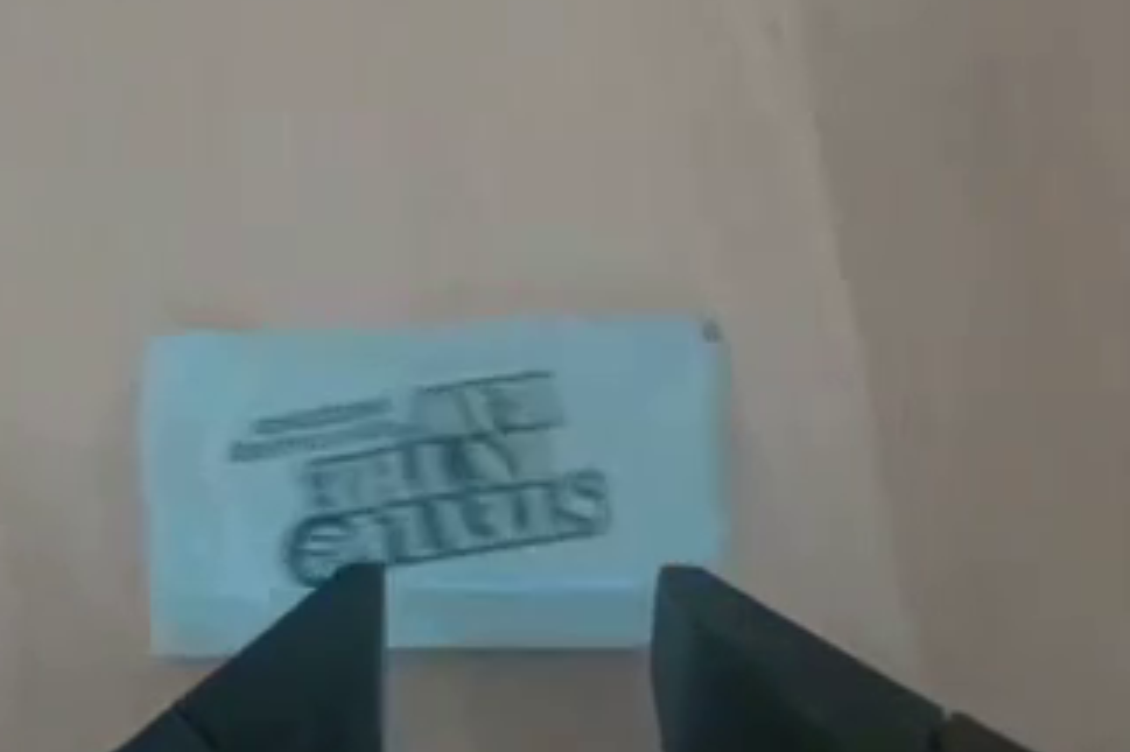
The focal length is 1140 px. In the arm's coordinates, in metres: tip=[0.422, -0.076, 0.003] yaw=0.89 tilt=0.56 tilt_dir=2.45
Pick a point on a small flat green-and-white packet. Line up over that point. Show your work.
Small flat green-and-white packet: at (439, 487)
Spot straight below the gripper: (510, 658)
Offset right in the image ~ -0.007 m
Offset up in the image ~ 0.017 m
Image right, in the arm's axes = (cos(yaw), sin(yaw)) = (cos(0.89), sin(0.89)) = (0.629, 0.777)
Image up, in the arm's axes = (-sin(yaw), cos(yaw)) = (-0.777, 0.629)
Move = offset right * image right + offset up * image up = -0.007 * (0.629, 0.777) + 0.017 * (-0.777, 0.629) = (-0.018, 0.005) m
New position = tip + move = (0.422, -0.076) + (-0.018, 0.005) = (0.404, -0.071) m
Distance to move = sqrt((-0.018)**2 + 0.005**2) = 0.019 m
Already lined up (within 0.02 m)? 0.019 < 0.02, so yes
